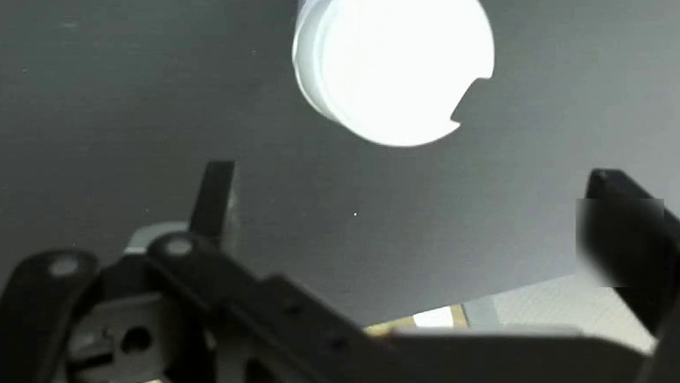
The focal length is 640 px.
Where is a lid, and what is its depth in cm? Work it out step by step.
Location: (408, 52)
Endpoints: (318, 55), (494, 55)
Size in pixels = 494 - 318 = 176 px
Real size ≈ 5.8 cm
Distance from the camera = focal length · real size / size in pixels = 640 · 5.8 / 176 = 21.1 cm
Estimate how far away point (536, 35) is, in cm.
43.2
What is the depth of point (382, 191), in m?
0.509
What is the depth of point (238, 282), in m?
0.100
